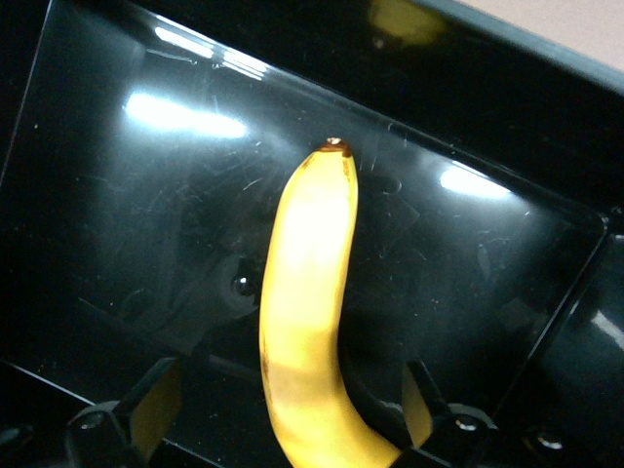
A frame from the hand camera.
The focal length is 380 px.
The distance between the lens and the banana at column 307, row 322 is 16 centimetres.
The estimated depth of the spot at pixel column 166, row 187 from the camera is 20 centimetres.
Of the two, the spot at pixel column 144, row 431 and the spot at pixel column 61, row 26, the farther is the spot at pixel column 61, row 26.
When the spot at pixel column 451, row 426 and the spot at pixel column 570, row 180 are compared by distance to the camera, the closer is the spot at pixel column 451, row 426.
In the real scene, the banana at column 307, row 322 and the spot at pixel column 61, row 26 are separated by 20 centimetres, point to point.
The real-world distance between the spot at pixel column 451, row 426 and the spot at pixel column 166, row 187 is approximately 17 centimetres.
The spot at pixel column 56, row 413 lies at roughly 21 centimetres from the camera.
